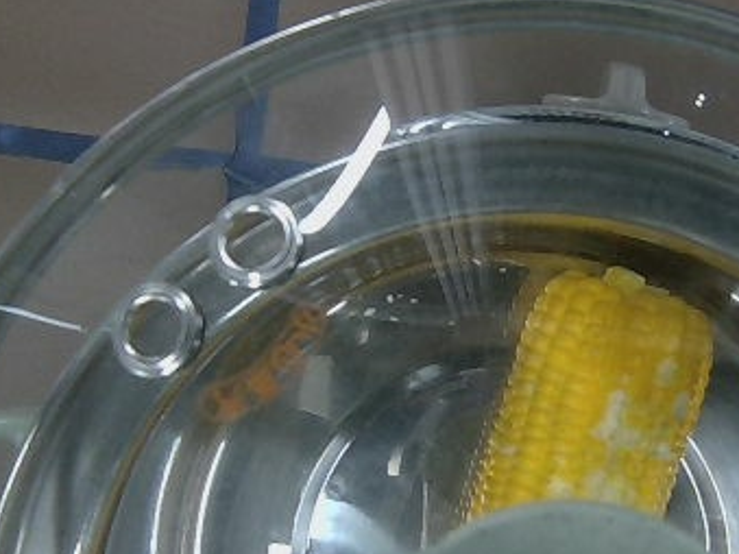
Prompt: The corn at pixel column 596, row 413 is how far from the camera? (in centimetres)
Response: It's roughly 24.6 cm from the lens.

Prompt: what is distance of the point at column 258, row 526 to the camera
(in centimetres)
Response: Around 25.4 cm.

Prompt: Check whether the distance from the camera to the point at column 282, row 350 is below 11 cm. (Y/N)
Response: N

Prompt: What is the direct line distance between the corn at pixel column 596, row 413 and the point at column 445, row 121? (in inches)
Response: Straight line: 3.5 in.

